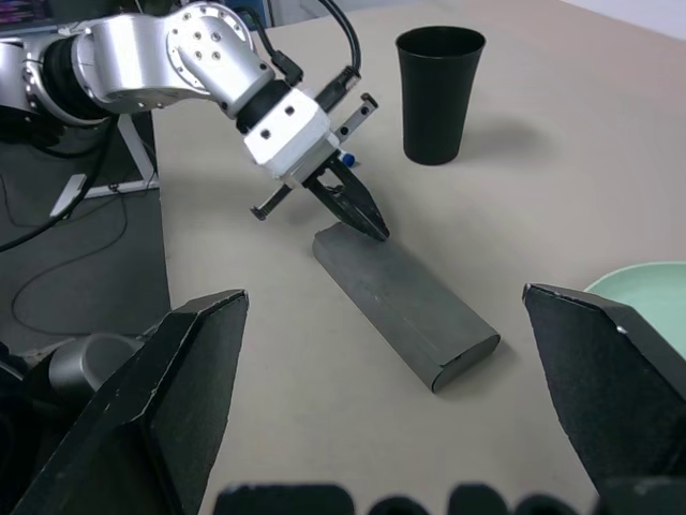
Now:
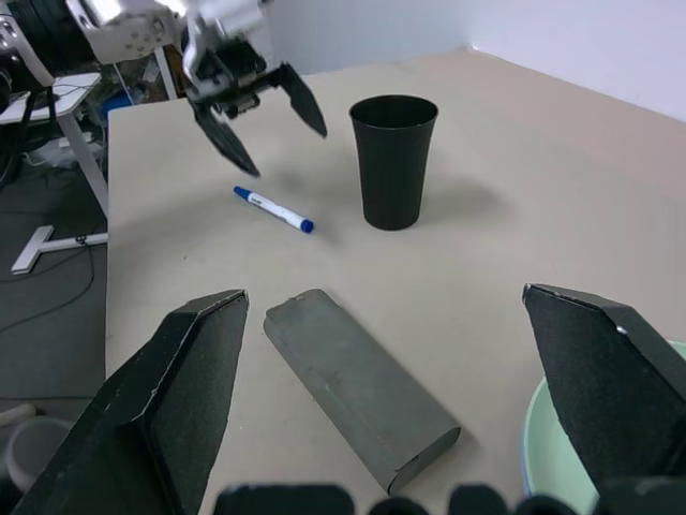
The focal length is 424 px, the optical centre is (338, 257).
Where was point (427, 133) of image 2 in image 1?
[473, 63]
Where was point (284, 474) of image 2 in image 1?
[336, 372]
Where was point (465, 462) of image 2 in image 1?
[503, 367]
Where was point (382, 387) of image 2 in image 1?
[426, 300]
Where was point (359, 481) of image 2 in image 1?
[405, 379]
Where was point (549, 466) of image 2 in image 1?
hidden
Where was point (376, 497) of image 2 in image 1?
[421, 392]
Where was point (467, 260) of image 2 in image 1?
[507, 192]
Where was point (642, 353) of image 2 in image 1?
on the gripper
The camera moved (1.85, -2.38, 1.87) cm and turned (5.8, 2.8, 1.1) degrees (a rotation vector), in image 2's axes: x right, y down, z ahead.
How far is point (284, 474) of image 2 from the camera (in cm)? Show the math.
Match in image 1: (336, 372)
Lens distortion: small
With the camera's turn undone = (336, 372) rotated by (-5.8, -2.8, -1.1) degrees = (318, 420)
Parallax in y = 420 − 474 = -54 px
Pixels from centre = 420 − 257 = 163 px
Depth = (focal length × move down − pixels from centre × move ahead) / parallax = (424 × (-2.38) − 163 × 1.87) / (-54) = (-1009.12 − 304.81) / (-54) = -1313.93 / (-54) = 24.3 cm
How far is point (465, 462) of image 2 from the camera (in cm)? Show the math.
Match in image 1: (503, 367)
Lens distortion: small
With the camera's turn undone = (503, 367) rotated by (-5.8, -2.8, -1.1) degrees = (487, 409)
Parallax in y = 409 − 462 = -53 px
Pixels from centre = 409 − 257 = 152 px
Depth = (focal length × move down − pixels from centre × move ahead) / parallax = (424 × (-2.38) − 152 × 1.87) / (-53) = (-1009.12 − 284.24) / (-53) = -1293.36 / (-53) = 24.4 cm
